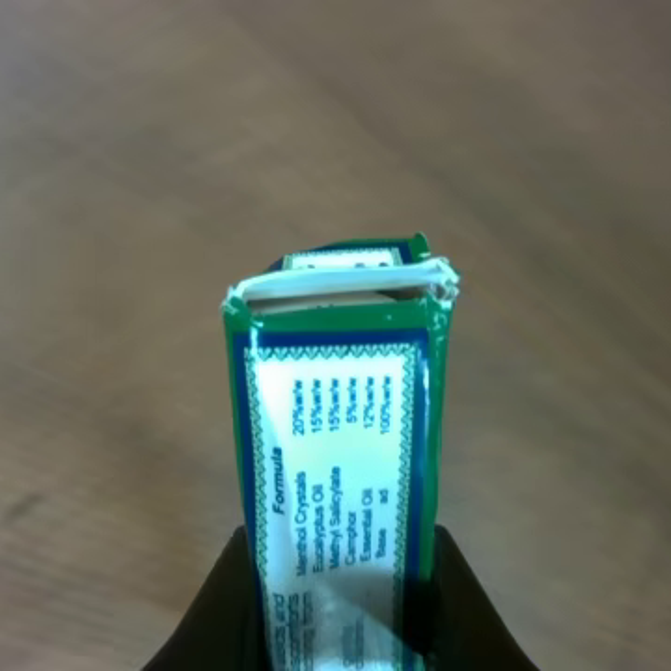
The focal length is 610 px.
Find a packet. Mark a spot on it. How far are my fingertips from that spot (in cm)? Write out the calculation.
Where the fingertips would meet: pixel (345, 555), depth ≈ 9.5 cm
Packet: pixel (338, 323), depth ≈ 5.8 cm
Ahead = object depth − fingertip depth = 5.8 − 9.5 = -3.7 cm
Right of the fingertips ≈ -0.1 cm
Down from the fingertips ≈ -3.6 cm
Total distance = √(ahead² + right² + down²) = √((-3.7)² + (-0.1)² + (-3.6)²) = 5.2 cm
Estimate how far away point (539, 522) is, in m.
0.190
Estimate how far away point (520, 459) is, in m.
0.188
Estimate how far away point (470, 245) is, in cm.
18.4
